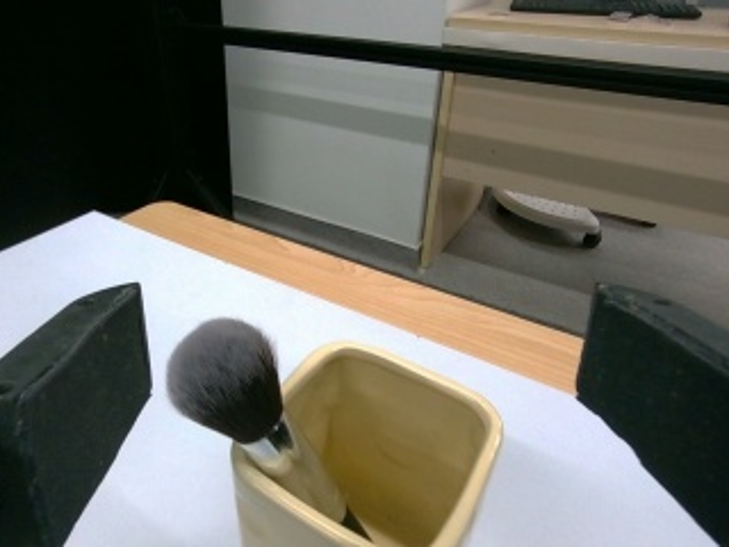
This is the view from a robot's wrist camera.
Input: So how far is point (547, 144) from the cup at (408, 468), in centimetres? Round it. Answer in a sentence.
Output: A straight line from point (547, 144) to the cup at (408, 468) would be 122 centimetres long.
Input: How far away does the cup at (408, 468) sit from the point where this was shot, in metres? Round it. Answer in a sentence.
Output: In camera coordinates, the cup at (408, 468) has a depth of 0.23 metres.
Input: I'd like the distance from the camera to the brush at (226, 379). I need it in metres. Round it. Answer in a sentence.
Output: In this image, the depth of the brush at (226, 379) is roughly 0.14 metres.
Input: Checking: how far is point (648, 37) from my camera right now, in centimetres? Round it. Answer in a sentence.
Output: Seen from the camera, point (648, 37) lies at a depth of 105 centimetres.
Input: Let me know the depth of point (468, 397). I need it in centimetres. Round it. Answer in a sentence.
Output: Relative to the camera, point (468, 397) sits at a depth of 20 centimetres.
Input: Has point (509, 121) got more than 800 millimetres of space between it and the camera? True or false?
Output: True.
